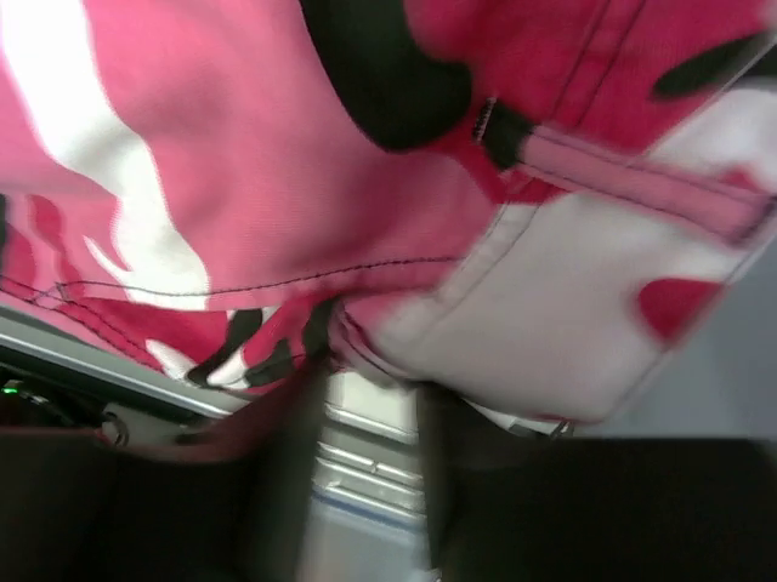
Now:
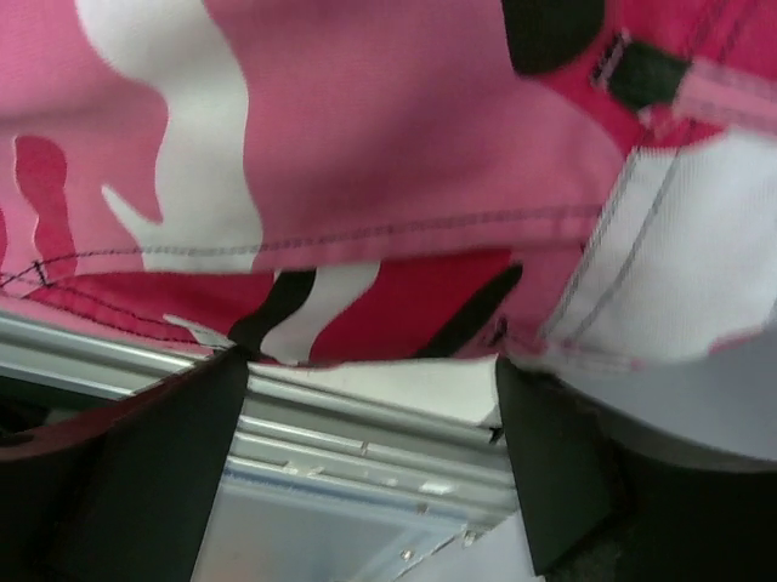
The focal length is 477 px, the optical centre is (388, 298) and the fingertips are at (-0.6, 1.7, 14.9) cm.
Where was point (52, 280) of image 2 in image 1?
[71, 299]
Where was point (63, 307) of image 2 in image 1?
[79, 320]
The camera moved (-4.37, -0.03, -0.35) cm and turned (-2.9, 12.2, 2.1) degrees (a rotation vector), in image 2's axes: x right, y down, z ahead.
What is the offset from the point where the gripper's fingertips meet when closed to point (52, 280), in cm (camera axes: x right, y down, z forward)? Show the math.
Match in image 1: (71, 299)
Lens distortion: small
Corrected for the turn = (71, 299) rotated by (2.9, -12.2, -2.1) degrees = (-103, 289)
Disparity in x = -103 - 52 = -155 px
Pixels from centre = -103 - 388 = -491 px
Depth = (focal length · move right - pixels from centre · move ahead) / disparity = (477 · (-4.37) - (-491) · (-0.35)) / (-155) = (-2084.49 - 171.85) / (-155) = -2256.34 / (-155) = 14.6 cm
Right of the camera ≈ -10.5 cm
Down from the camera ≈ -0.5 cm
From the fingertips = (right, down, depth) - fingertips = (-10.5, -0.5, 14.6) - (-0.6, 1.7, 14.9) = (-9.9, -2.2, -0.3) cm
Between the fingers? no
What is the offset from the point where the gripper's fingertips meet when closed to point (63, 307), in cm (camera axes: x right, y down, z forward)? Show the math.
Match in image 1: (79, 320)
Lens distortion: small
Corrected for the turn = (79, 320) rotated by (2.9, -12.2, -2.1) degrees = (-90, 313)
Disparity in x = -90 - 63 = -153 px
Pixels from centre = -90 - 388 = -478 px
Depth = (focal length · move right - pixels from centre · move ahead) / disparity = (477 · (-4.37) - (-478) · (-0.35)) / (-153) = (-2084.49 - 167.3) / (-153) = -2251.79 / (-153) = 14.7 cm
Right of the camera ≈ -10.2 cm
Down from the camera ≈ 0.3 cm
From the fingertips = (right, down, depth) - fingertips = (-10.2, 0.3, 14.7) - (-0.6, 1.7, 14.9) = (-9.6, -1.4, -0.2) cm
Between the fingers? no
